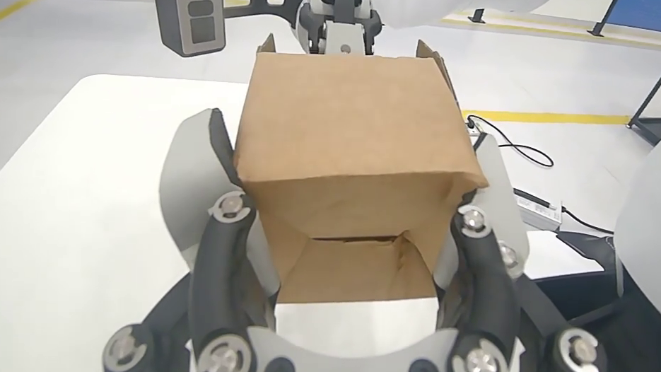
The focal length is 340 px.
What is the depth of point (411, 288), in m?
0.130
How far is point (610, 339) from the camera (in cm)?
61.1
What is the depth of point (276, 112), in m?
0.112
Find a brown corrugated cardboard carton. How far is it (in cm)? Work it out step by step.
Location: (357, 163)
Endpoints: (237, 170), (481, 170)
Apparent size = 481 - 237 = 244 px
True size ≈ 7.1 cm
Depth = focal length · true size / apparent size = 340 · 7.1 / 244 = 9.9 cm
